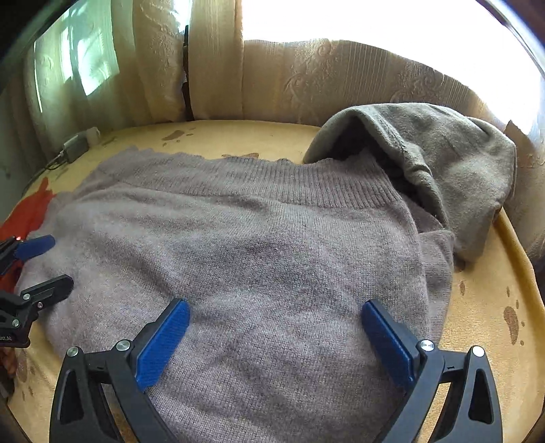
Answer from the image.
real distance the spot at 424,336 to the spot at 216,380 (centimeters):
10.9
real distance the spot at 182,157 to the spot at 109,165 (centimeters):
11.3
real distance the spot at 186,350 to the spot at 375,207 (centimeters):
16.1
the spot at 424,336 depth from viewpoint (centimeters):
8.3
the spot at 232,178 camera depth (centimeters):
18.8
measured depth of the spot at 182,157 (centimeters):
21.5
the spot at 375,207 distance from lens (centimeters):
15.1
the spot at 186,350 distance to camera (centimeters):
8.8
